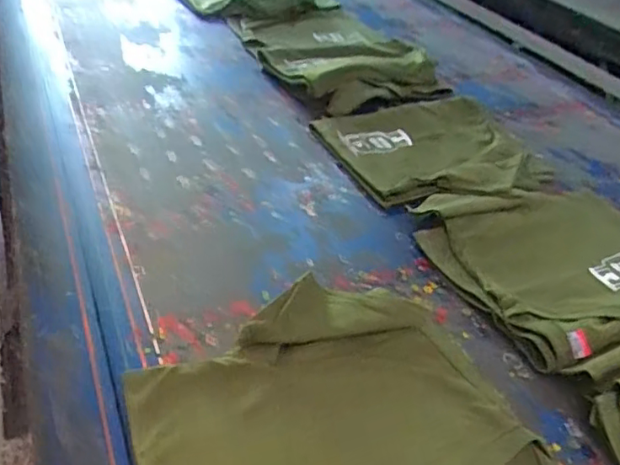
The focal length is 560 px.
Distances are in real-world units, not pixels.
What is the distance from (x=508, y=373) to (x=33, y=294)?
0.555m

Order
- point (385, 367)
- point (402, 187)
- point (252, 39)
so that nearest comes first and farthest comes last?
1. point (385, 367)
2. point (402, 187)
3. point (252, 39)

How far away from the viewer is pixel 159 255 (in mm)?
705

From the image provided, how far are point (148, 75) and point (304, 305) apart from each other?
0.676m

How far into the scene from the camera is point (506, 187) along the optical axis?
838 mm

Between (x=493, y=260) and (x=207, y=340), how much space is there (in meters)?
0.377

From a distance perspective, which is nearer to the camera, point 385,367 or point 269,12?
point 385,367

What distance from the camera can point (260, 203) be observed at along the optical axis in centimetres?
80.4

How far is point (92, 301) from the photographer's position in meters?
0.632

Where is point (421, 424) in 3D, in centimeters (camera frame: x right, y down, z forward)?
(10.6, 18.2, 53.3)

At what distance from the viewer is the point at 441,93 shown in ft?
3.604

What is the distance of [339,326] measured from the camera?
601 millimetres

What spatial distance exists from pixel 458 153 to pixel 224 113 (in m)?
0.419

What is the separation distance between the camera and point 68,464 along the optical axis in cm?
47.3

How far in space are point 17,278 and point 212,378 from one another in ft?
0.986

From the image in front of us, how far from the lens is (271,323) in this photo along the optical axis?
1.917 ft

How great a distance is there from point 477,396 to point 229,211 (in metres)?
0.412

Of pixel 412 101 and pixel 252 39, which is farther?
pixel 252 39

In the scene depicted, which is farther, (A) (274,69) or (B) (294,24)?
(B) (294,24)

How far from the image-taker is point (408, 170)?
902 millimetres

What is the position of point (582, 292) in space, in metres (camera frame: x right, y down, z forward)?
(0.348, 0.077, 0.716)

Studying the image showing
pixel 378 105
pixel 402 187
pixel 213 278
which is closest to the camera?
pixel 213 278

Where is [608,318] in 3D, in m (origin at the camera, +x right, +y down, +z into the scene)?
(0.341, 0.099, 0.640)
